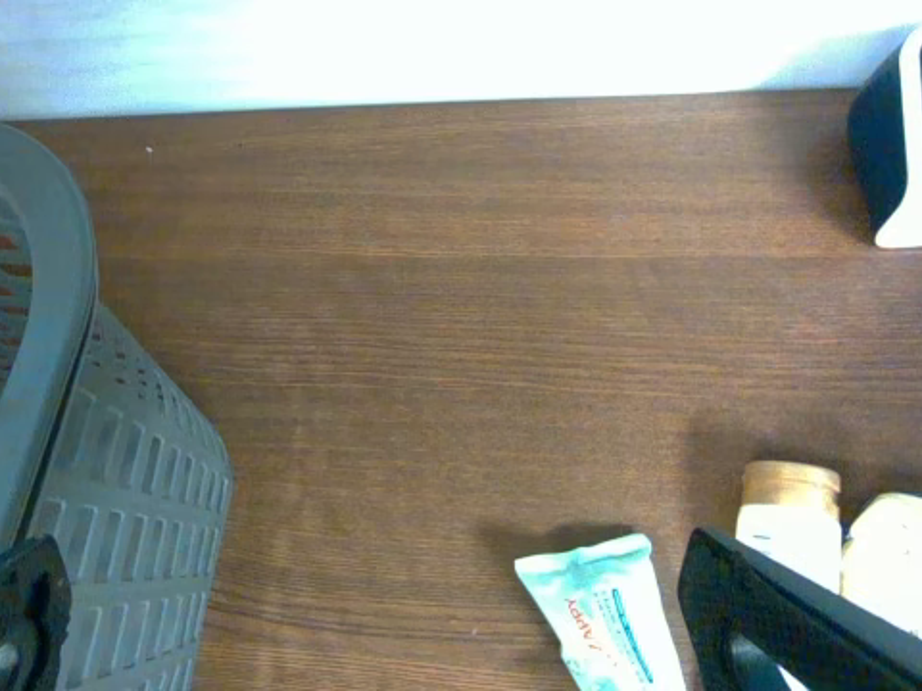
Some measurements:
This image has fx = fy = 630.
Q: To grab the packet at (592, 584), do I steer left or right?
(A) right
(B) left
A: (A) right
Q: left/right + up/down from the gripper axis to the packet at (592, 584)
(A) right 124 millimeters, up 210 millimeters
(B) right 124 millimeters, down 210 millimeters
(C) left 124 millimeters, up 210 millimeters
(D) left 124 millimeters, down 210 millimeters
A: (B) right 124 millimeters, down 210 millimeters
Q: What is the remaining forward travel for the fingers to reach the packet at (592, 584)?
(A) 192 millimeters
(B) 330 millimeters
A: (A) 192 millimeters
